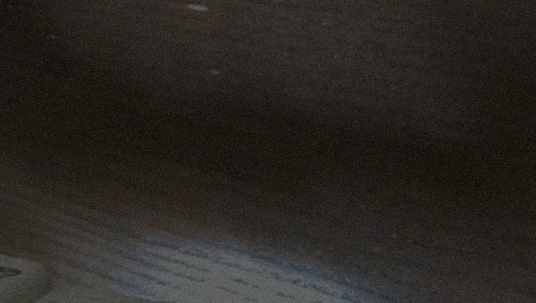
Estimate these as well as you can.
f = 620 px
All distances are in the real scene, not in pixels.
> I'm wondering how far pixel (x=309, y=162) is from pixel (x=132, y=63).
0.055 m.
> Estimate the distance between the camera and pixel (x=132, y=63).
0.166 m.
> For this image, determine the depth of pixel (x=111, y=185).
0.167 m.
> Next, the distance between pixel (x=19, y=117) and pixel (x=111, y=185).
0.035 m.
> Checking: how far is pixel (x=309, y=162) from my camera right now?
0.155 m.
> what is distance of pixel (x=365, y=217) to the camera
0.151 m.
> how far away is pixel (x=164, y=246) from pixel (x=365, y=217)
0.053 m.
